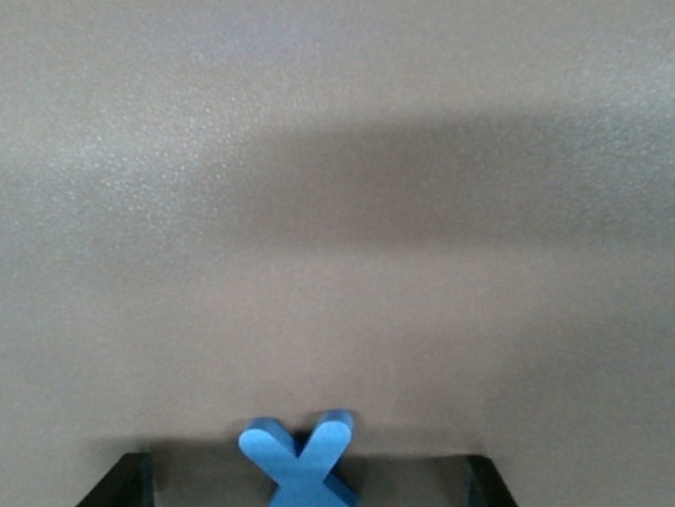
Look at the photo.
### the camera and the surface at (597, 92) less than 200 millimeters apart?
yes

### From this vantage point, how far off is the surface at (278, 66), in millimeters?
around 129 millimeters

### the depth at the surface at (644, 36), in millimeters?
around 124 millimeters

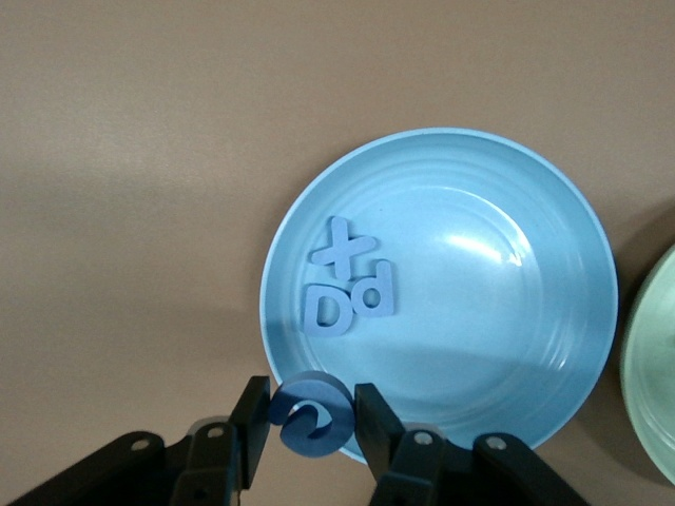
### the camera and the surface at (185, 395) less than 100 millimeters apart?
no

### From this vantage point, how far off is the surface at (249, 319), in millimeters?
around 254 millimeters

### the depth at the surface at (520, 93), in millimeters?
around 238 millimeters

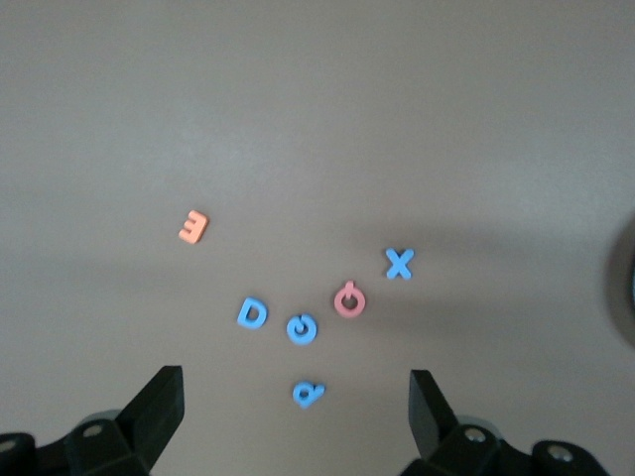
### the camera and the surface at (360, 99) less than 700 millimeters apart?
yes

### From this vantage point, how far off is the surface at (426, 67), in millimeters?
around 393 millimeters

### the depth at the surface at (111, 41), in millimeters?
around 403 millimeters

